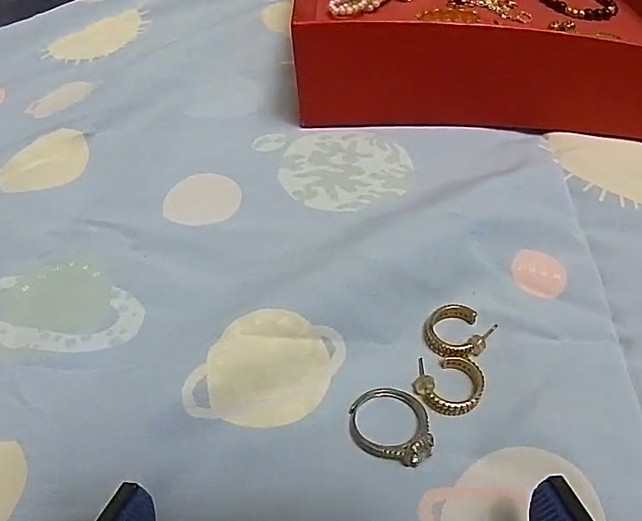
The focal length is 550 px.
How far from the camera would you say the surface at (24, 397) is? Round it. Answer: about 15cm
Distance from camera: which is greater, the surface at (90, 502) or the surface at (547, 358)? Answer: the surface at (547, 358)
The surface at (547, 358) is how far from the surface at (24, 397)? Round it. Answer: about 16cm
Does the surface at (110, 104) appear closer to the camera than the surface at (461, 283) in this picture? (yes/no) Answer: no
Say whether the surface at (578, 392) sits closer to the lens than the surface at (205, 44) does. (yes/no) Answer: yes
